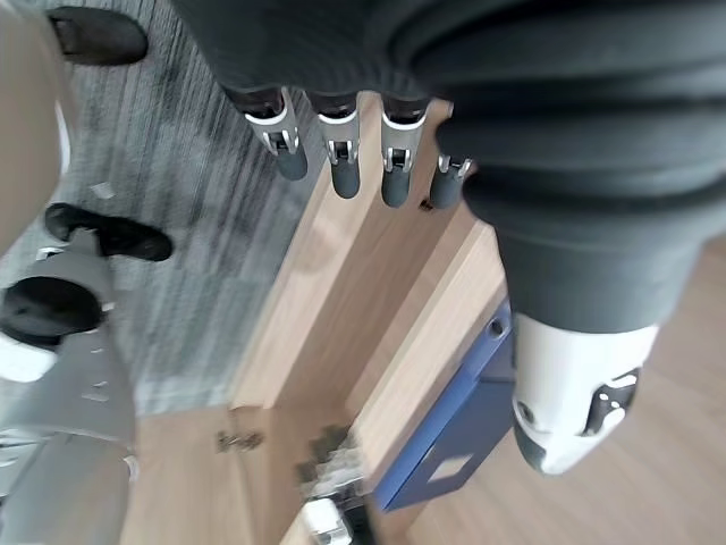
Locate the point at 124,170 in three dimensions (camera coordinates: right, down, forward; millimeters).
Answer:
(-414, -205, 596)

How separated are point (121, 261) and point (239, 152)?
0.989 ft

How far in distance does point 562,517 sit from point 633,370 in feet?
2.28

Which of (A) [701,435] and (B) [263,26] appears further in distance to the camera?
(A) [701,435]

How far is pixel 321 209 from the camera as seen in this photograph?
724 millimetres

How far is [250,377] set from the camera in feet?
2.83

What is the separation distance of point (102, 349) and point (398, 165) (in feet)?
1.25

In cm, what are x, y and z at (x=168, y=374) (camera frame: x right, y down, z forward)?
(-47.5, 18.9, 83.2)

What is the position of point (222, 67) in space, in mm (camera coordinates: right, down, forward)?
(-33, -50, 79)

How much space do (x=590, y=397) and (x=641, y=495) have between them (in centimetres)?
63.7

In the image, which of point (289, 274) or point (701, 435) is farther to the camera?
point (289, 274)

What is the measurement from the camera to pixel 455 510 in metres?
0.76

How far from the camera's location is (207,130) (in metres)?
0.62

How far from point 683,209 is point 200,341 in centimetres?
90.3

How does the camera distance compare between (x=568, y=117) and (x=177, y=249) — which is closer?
(x=568, y=117)

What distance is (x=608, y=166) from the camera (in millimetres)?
45

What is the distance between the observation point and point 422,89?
0.211 feet

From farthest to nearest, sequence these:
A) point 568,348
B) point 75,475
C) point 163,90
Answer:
1. point 163,90
2. point 75,475
3. point 568,348

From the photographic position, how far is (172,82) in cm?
56.3

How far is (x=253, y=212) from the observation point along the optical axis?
2.390ft

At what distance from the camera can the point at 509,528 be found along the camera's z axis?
65.9 cm

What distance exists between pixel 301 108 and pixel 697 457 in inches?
32.48

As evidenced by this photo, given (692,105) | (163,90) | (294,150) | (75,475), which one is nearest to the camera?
(692,105)
